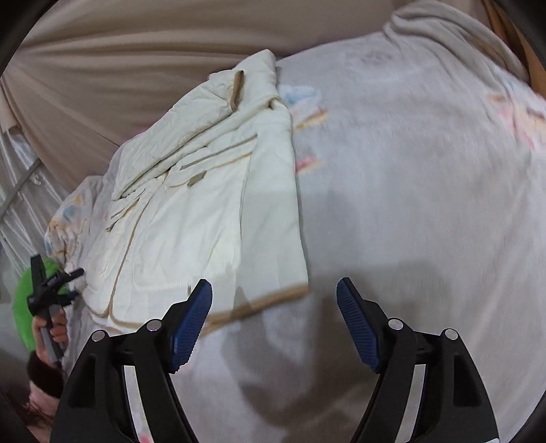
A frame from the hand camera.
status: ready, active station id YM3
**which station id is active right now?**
station YM3

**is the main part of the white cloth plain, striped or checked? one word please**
plain

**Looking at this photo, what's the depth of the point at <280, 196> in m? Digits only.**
0.178

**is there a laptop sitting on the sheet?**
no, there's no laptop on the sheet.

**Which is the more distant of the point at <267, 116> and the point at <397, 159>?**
point at <267, 116>

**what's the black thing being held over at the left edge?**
a hand-held gripper

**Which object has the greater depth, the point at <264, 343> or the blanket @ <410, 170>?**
blanket @ <410, 170>

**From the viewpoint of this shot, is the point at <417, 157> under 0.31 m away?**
yes

